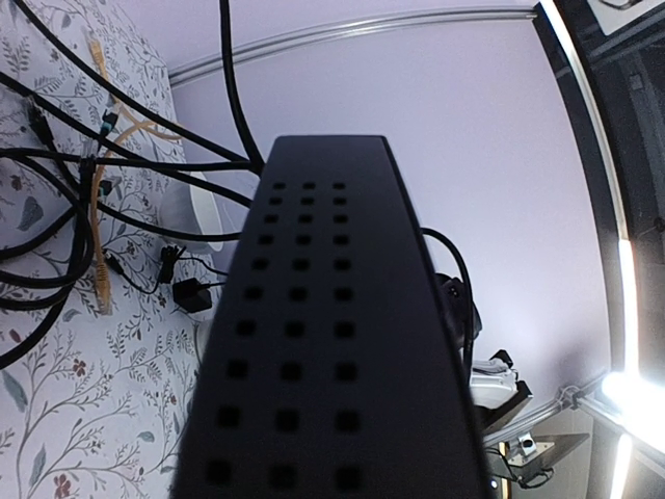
Question: Compute the depth of the point at (439, 210) in camera coordinates. In mm, please.
Answer: The z-distance from the camera to the point at (439, 210) is 737 mm.

Question: What is the distance between the camera and the point at (257, 66)? In mm, please.
Answer: The point at (257, 66) lies at roughly 698 mm from the camera.

Question: How far is the point at (517, 21) from where the picture was taken? In mm, please.
Answer: The point at (517, 21) appears at a camera distance of 730 mm.

Question: Depth order question: does the point at (158, 303) come after the point at (175, 274) going away from the camera? Reply YES or NO.
Answer: NO

Question: How far do you reckon the point at (517, 21) is from the point at (257, 66)? In mm, please.
Answer: Straight-line distance, the point at (517, 21) to the point at (257, 66): 699 mm.

Question: Tell me the distance from the camera to the point at (600, 160). In mm, please.
Answer: The camera is separated from the point at (600, 160) by 1697 mm.

Question: What's the distance from my viewpoint to the point at (176, 214)? In mm, please.
Answer: Measured from the camera, the point at (176, 214) is 406 mm away.

